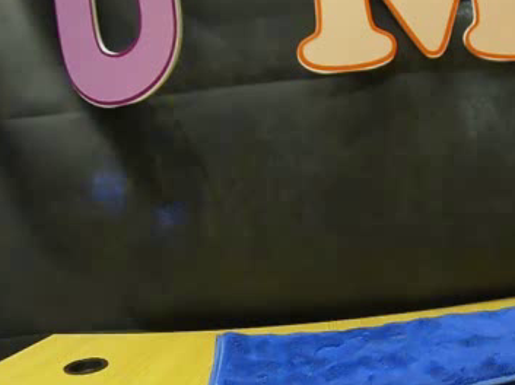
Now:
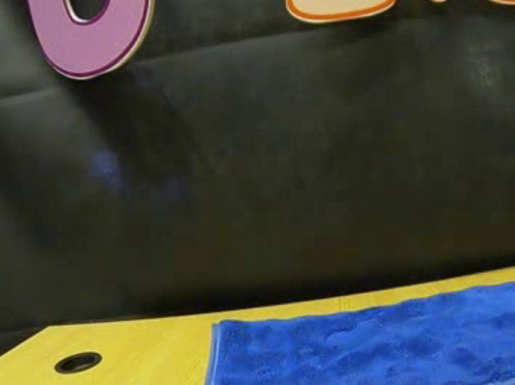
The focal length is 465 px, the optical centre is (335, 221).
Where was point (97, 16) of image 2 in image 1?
[125, 50]
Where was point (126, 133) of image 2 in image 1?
[143, 161]
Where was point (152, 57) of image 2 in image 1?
[173, 93]
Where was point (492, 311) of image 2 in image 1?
[462, 333]
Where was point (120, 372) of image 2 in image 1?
[127, 375]
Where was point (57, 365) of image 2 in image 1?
[65, 367]
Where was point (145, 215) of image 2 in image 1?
[155, 236]
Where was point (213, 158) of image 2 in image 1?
[222, 189]
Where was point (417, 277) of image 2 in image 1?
[401, 307]
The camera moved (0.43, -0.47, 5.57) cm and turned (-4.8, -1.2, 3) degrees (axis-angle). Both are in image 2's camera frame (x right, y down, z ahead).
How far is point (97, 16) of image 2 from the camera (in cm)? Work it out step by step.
In image 1: (125, 50)
Lens distortion: too large to triangulate
Depth ≈ 42.0 cm
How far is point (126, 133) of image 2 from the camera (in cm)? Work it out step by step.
In image 1: (143, 161)
Lens distortion: too large to triangulate
Depth ≈ 48.0 cm
